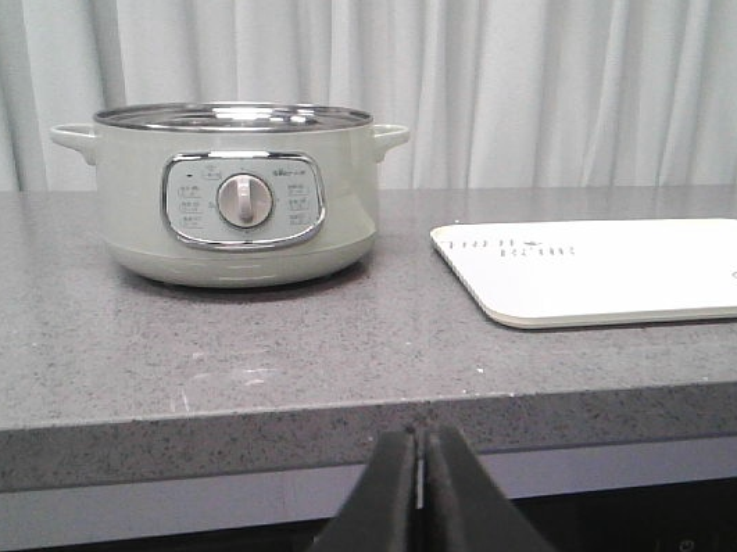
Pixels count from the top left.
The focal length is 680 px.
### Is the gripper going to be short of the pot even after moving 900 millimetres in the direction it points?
no

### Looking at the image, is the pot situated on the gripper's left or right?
left

